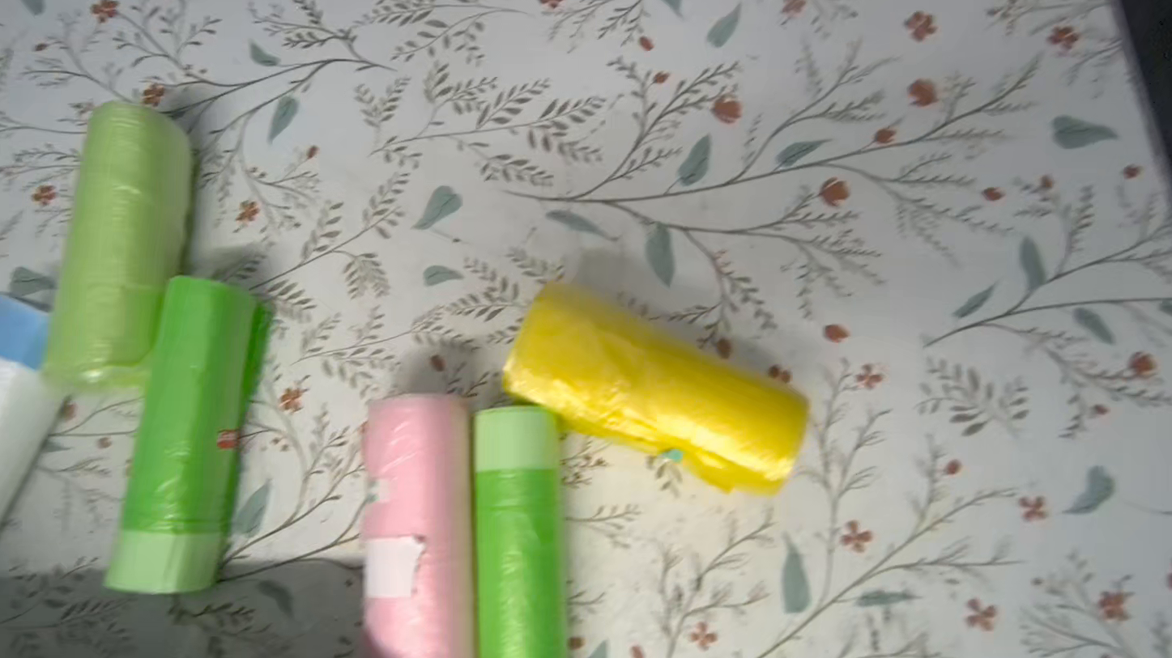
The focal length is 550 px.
- Viewing this image upside down (turned, not mirrored), which side of the pink roll located at (419,651) is the yellow roll located at (636,388) on, left or right?
- left
- Suppose the pink roll located at (419,651) gets packed so it sits right over the yellow roll located at (636,388). In the photo, does the pink roll located at (419,651) move left or right?
- right
